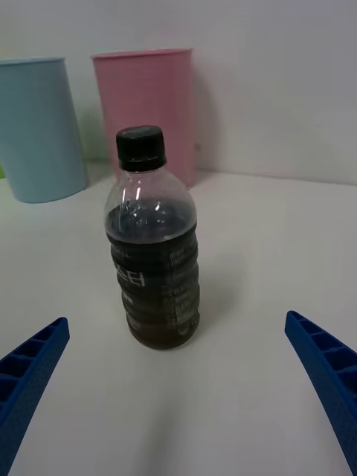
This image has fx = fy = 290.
Prompt: To hold on to the light blue bin at (40, 147) with a single half-width crop, which side should I cut away, right or left?
Response: Right.

Prompt: If the length of the bottle at (150, 225) is found by multiplying the length of the black cap at (140, 147) by some factor, would a factor bigger than 1 be wrong?
Response: No.

Prompt: Which would be harder to squeeze onto a nearly full shelf, the black cap at (140, 147) or the bottle at (150, 225)?
Response: The bottle.

Prompt: If only the right half of the picture were blacked out, would the light blue bin at (40, 147) be mostly blacked out too?
Response: No.

